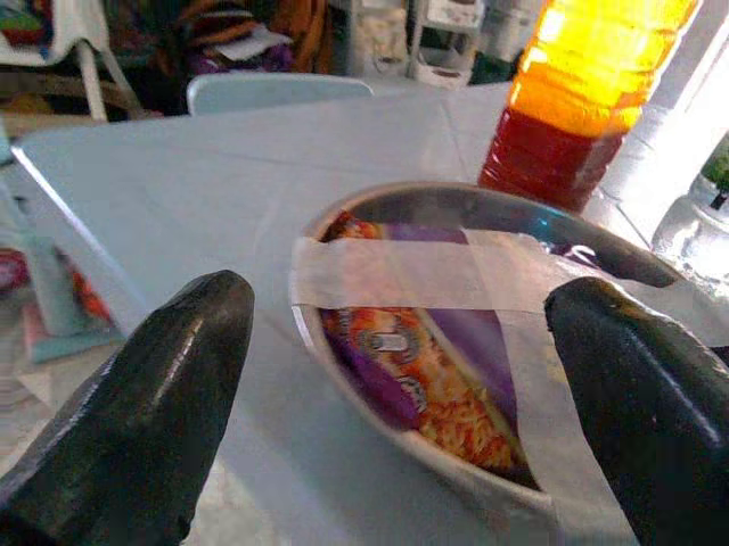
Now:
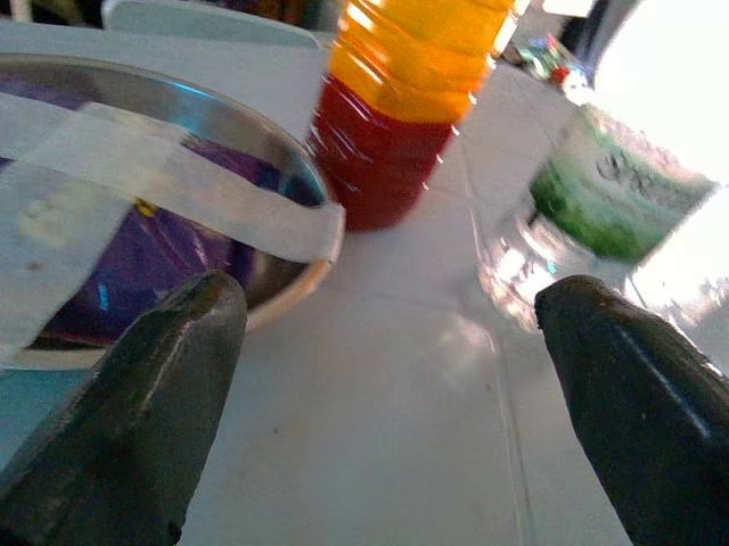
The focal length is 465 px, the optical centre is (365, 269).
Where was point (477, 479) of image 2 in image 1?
hidden
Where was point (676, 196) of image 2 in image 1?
out of view
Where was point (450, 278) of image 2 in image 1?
hidden
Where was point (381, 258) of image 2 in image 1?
hidden
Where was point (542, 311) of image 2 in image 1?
on the gripper
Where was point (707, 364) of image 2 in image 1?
on the gripper
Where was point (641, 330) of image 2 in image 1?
on the gripper
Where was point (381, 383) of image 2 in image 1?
hidden
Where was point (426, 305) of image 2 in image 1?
hidden
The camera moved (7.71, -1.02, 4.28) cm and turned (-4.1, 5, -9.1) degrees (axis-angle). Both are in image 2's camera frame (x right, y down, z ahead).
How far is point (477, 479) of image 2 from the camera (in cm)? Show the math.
Match in image 1: hidden, so can't triangulate
Depth by eye: about 15.6 cm
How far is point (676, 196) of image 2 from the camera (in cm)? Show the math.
Match in image 1: out of view, so can't triangulate
Depth by eye: about 15.4 cm
